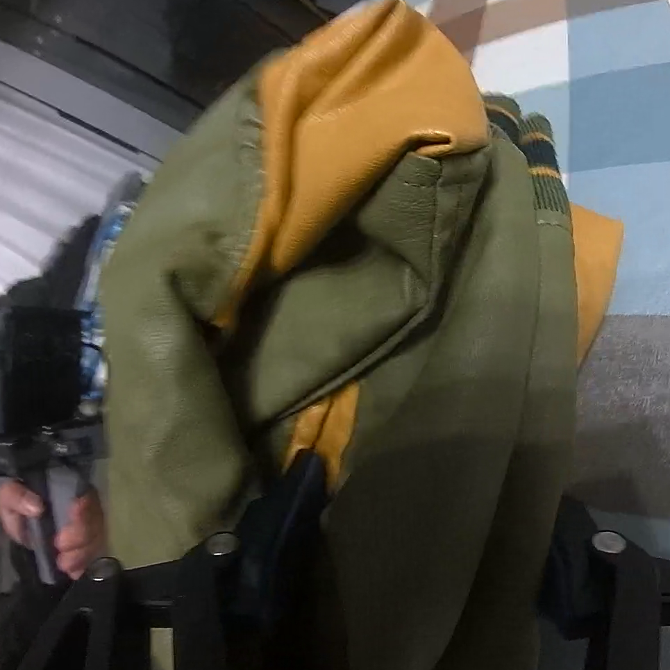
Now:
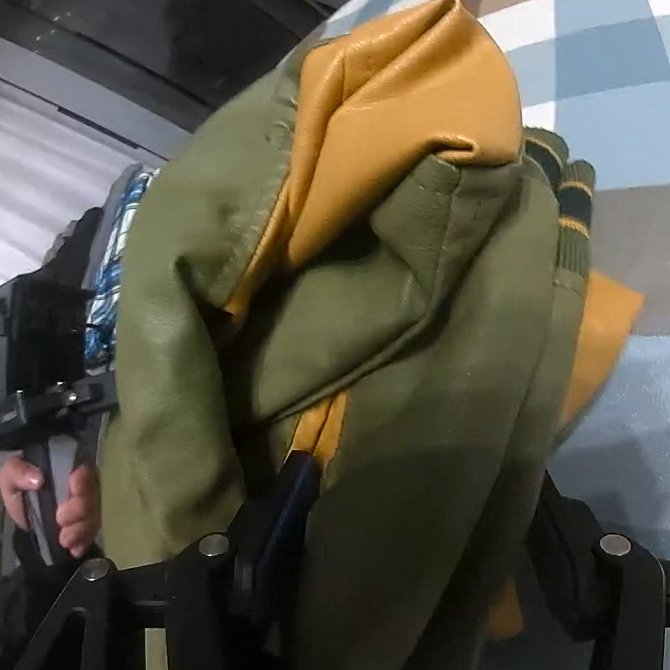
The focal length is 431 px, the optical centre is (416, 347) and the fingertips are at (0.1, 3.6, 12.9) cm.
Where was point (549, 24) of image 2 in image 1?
[562, 38]
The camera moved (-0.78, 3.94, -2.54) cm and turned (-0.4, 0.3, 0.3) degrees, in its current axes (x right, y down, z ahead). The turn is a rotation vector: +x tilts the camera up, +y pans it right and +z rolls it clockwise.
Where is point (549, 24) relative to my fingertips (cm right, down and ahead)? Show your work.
Same point in image 1: (562, 38)
Lens distortion: too large to triangulate
Depth by eye ≈ 18.4 cm
Right of the camera ≈ 7.5 cm
Down from the camera ≈ -18.3 cm
From the fingertips = (right, down, depth) − fingertips = (7.5, -18.3, 18.4) − (0.1, 3.6, 12.9) = (7.4, -21.9, 5.5) cm
Between the fingers? no
